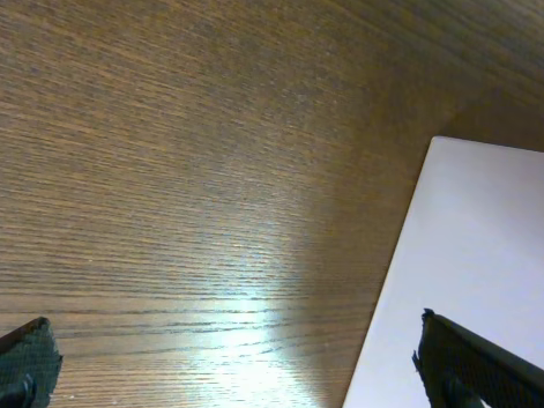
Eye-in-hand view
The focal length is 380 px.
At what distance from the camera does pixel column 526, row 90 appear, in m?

Estimated at 0.229 meters.

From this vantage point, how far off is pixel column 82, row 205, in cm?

Around 13.7 centimeters.

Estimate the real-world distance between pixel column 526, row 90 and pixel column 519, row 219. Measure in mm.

Around 107 millimeters.

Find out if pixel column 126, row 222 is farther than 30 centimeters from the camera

no

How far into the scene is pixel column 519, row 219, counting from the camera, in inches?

Depth: 6.5 inches.

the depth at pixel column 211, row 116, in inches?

Somewhere near 5.9 inches.

